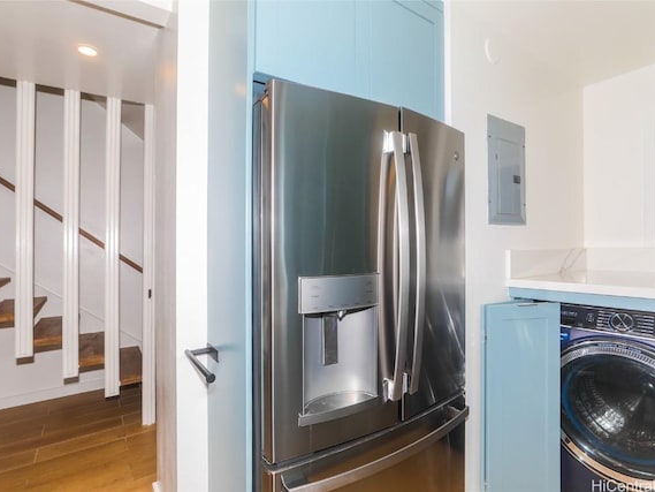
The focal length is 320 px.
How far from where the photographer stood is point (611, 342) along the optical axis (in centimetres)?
146

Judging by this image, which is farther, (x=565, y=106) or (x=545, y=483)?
(x=565, y=106)

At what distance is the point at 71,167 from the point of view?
224cm

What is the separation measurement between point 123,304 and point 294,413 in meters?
3.29

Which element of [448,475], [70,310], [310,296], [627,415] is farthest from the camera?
[70,310]

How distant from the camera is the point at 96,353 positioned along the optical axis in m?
2.59

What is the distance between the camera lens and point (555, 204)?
211 cm

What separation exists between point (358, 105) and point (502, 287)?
128cm

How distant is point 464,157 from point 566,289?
85 cm

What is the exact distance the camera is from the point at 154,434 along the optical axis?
2290mm

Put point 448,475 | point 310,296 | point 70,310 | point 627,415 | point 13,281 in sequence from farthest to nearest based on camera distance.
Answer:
point 13,281
point 70,310
point 627,415
point 448,475
point 310,296

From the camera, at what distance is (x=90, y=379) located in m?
2.94

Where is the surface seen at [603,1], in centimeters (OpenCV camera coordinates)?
(122, -108, 148)

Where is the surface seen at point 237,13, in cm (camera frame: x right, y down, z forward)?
(-27, -70, 97)

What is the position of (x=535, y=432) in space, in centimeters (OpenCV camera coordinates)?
(98, 88, 156)

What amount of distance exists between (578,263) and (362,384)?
2.18 meters

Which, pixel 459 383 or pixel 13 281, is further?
pixel 13 281

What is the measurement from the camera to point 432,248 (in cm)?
113

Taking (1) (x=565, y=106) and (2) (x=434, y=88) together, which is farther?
(1) (x=565, y=106)

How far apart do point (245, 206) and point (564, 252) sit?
2.24 metres

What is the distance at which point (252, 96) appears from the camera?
91 centimetres

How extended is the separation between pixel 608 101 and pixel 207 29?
8.60 feet

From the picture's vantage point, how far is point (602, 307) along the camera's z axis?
4.91 feet
